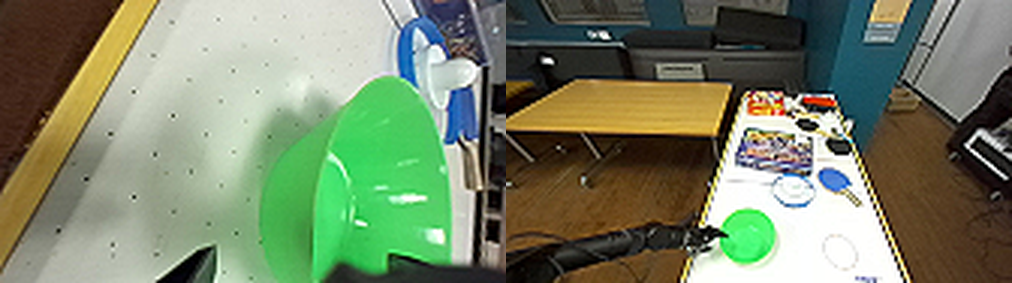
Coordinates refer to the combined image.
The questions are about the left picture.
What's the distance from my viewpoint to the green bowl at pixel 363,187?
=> 0.266 meters
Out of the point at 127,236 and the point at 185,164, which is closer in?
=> the point at 127,236
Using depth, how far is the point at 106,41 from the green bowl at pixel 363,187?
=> 0.243 meters
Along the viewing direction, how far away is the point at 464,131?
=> 0.553 meters
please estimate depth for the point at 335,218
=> 0.258 meters
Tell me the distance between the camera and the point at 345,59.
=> 0.291 meters
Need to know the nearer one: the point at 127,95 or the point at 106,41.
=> the point at 106,41
